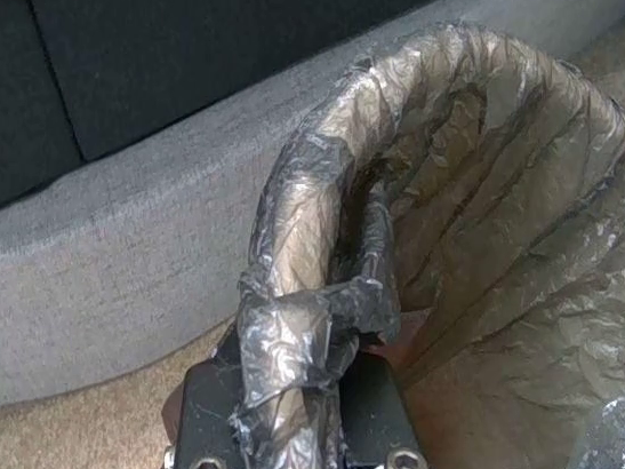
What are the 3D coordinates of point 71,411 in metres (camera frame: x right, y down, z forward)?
(-0.215, 0.118, 0.468)

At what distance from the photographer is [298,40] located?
430 mm

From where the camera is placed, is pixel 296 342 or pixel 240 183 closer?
pixel 296 342

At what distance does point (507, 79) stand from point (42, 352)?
0.402 metres

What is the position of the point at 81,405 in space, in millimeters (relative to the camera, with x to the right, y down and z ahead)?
(-207, 114, 473)

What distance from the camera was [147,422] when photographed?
47.6cm

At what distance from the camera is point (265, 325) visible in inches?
4.23

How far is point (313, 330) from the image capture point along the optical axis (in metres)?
0.108

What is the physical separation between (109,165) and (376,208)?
0.304 metres

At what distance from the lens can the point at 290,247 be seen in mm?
116

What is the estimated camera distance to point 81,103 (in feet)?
1.186

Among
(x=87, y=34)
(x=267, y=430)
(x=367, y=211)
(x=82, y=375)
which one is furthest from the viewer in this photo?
(x=82, y=375)

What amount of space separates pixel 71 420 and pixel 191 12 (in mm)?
283

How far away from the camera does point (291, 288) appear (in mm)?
113

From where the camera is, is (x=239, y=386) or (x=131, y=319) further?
(x=131, y=319)

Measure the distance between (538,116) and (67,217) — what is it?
12.53 inches

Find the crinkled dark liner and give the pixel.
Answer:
(533, 233)

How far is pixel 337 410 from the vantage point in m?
0.109
